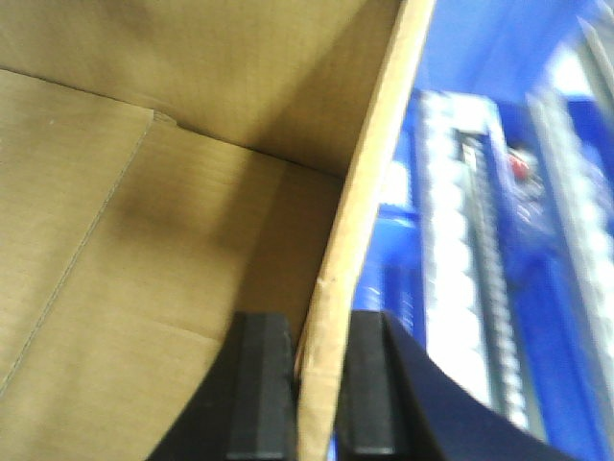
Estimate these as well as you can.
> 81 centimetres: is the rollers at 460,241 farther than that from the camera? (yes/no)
no
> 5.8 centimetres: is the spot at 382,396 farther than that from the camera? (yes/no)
yes
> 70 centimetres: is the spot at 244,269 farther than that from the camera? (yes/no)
no
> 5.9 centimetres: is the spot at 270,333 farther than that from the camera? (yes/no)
yes
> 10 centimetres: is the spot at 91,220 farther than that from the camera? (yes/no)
yes
